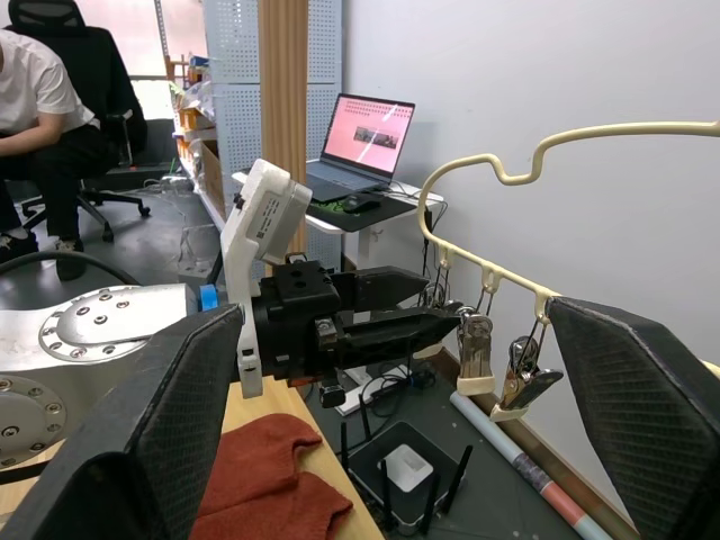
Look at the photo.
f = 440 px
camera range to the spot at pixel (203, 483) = 8.0 centimetres.
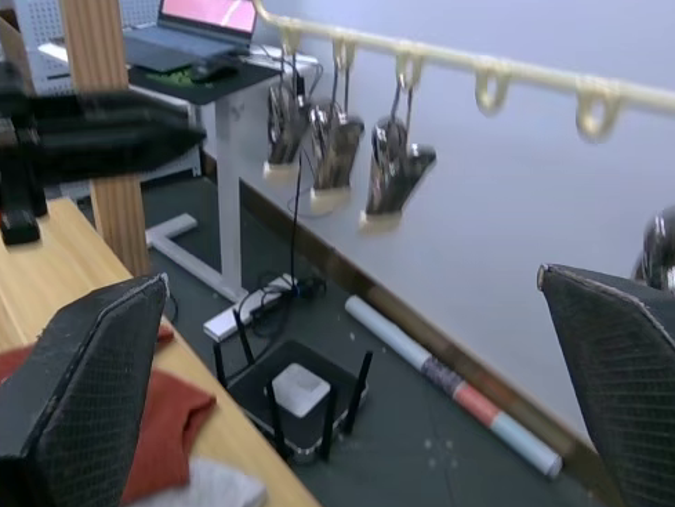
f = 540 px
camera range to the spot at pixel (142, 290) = 9.2 centimetres.
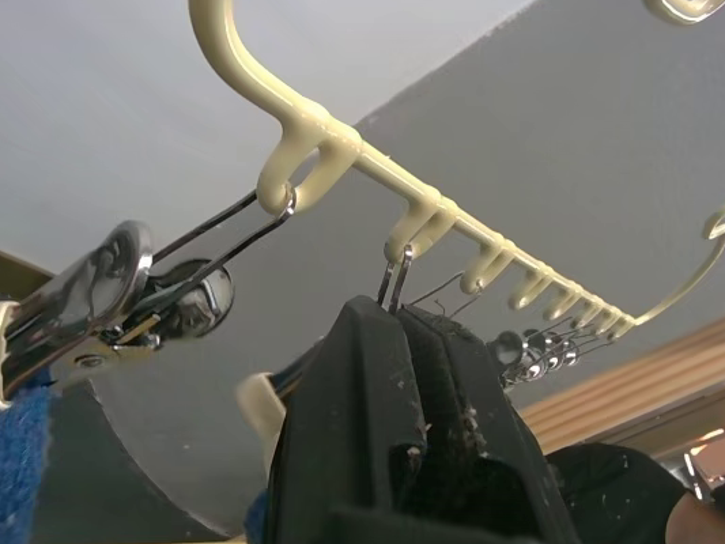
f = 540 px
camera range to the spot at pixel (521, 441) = 6.9 centimetres.
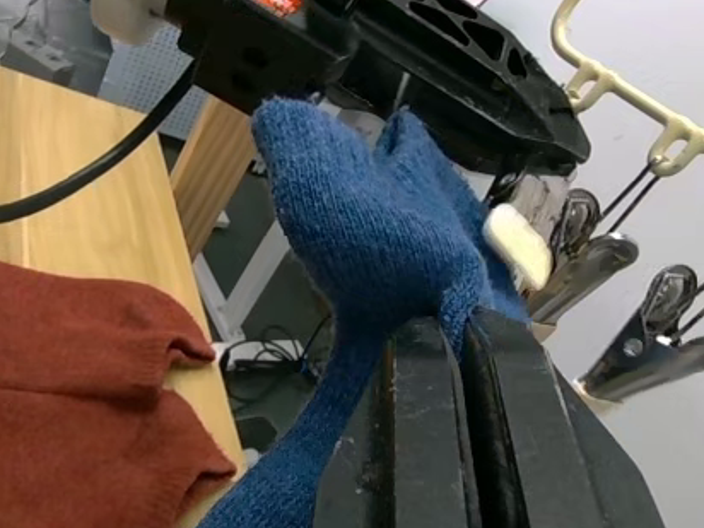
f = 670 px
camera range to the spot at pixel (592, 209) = 17.3 centimetres.
